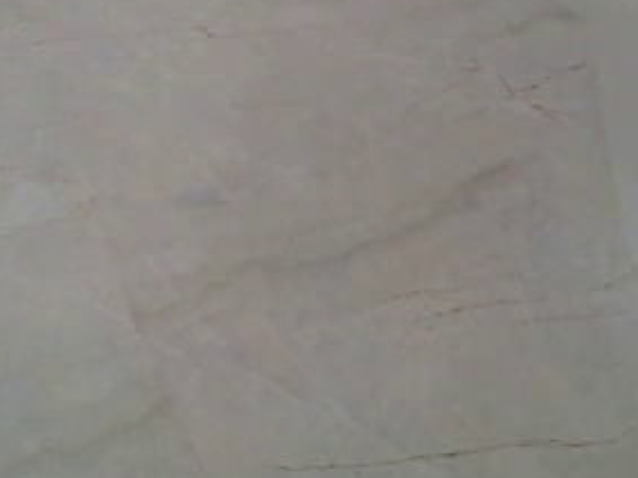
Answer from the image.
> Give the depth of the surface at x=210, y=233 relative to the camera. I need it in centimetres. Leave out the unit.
20.5
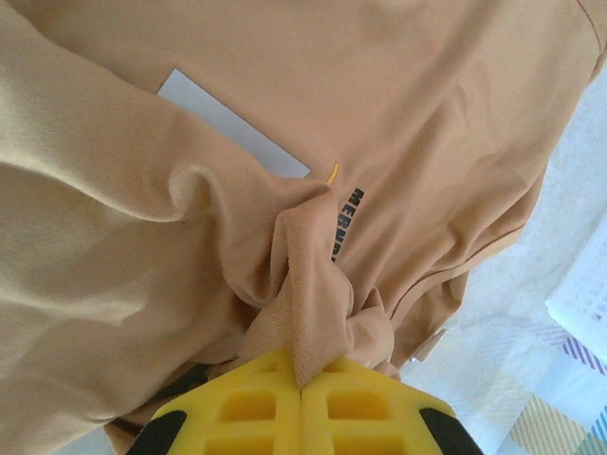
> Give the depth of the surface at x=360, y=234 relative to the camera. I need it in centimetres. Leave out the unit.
17.9
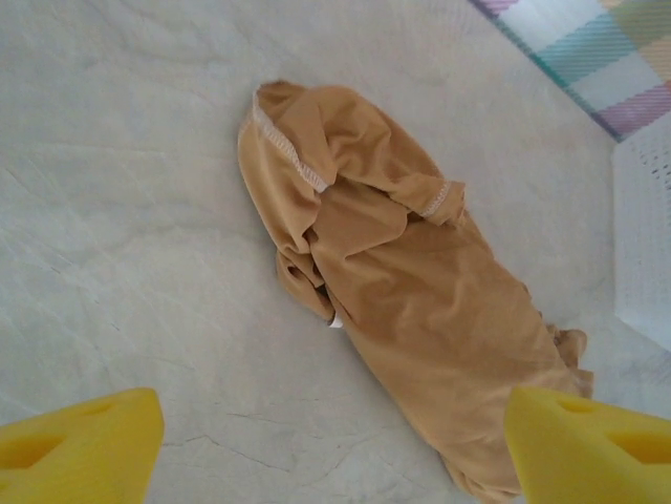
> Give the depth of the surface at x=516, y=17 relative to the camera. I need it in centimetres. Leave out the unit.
51.2
